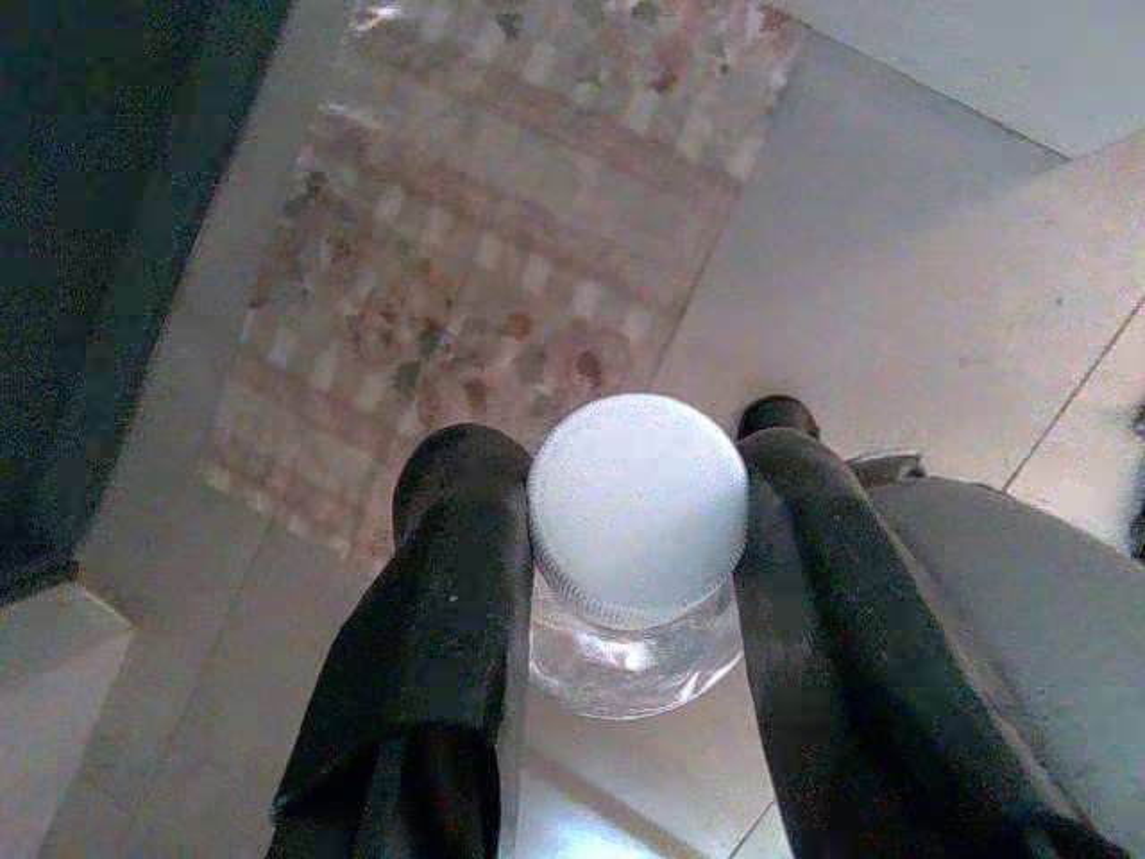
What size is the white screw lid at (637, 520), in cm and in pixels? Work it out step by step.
True size ~ 2.9 cm
Endpoints: (637, 394), (637, 629)
Size in the image = 629 - 394 = 235 px
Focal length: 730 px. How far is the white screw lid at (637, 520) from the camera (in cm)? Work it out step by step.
Distance = focal length * true size / size in the image = 730 * 2.9 / 235 = 9.0 cm
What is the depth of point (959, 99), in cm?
58.8
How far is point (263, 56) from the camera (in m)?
0.67
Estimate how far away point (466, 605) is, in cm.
6.4
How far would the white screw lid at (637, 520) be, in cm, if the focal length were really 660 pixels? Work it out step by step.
Distance = focal length * true size / size in the image = 660 * 2.9 / 235 = 8.1 cm
